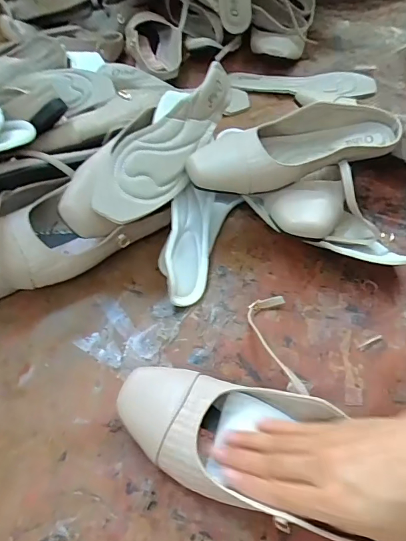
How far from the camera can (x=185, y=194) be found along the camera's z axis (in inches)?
18.58

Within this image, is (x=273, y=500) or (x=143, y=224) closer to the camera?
(x=273, y=500)

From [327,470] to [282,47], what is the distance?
710 mm

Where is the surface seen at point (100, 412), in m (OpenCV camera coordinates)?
(-0.094, 0.130, 0.375)

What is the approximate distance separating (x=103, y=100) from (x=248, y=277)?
387mm

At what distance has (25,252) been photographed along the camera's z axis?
41.9cm

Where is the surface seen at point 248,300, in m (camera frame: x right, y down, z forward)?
(0.049, 0.032, 0.443)

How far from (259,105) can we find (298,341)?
1.443 ft

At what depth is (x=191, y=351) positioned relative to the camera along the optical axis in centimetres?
40.8

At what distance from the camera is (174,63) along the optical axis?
0.728 m

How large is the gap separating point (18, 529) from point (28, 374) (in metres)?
0.133

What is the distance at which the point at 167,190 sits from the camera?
0.441 metres

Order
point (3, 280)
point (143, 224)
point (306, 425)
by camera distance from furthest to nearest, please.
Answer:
point (143, 224)
point (3, 280)
point (306, 425)

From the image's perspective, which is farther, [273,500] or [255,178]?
[255,178]

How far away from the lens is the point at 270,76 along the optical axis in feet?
2.346

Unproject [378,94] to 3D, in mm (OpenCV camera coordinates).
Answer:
(289, -290, 675)

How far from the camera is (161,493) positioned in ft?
1.092

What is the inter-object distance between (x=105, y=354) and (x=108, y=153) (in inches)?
8.54

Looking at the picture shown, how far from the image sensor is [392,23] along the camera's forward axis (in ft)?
2.650

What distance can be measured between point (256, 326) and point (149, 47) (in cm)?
64.8

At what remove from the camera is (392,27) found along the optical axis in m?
0.795

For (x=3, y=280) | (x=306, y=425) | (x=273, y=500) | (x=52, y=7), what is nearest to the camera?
(x=273, y=500)
